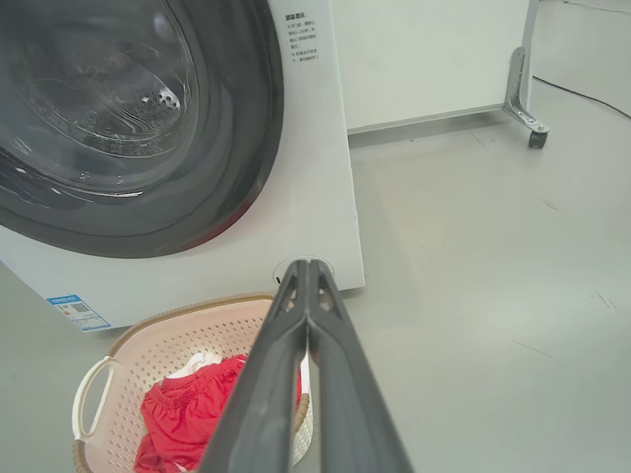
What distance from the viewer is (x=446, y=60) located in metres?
0.956

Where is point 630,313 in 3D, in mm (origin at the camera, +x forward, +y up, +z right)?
(511, -127, 523)

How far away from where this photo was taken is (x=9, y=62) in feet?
1.290

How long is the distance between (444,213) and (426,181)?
0.523 feet

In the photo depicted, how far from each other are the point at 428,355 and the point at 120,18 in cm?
60.9

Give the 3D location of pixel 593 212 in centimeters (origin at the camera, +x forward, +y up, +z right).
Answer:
(70.8, 5.4, 61.5)

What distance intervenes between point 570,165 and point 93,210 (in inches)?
42.18

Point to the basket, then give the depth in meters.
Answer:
(176, 341), 0.518 meters

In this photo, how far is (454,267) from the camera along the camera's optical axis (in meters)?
0.662

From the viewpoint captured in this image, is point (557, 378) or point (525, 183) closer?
point (557, 378)

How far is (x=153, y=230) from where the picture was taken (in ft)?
1.525

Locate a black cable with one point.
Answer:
(623, 113)

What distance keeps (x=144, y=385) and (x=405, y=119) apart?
984 millimetres

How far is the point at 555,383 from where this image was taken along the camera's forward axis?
17.67 inches

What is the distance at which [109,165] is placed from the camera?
0.459 m

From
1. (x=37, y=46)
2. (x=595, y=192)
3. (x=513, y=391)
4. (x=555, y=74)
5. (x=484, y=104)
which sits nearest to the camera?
(x=37, y=46)

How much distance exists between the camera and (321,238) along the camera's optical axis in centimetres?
53.6

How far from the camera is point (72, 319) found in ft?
2.095

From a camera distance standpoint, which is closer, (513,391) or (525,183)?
(513,391)
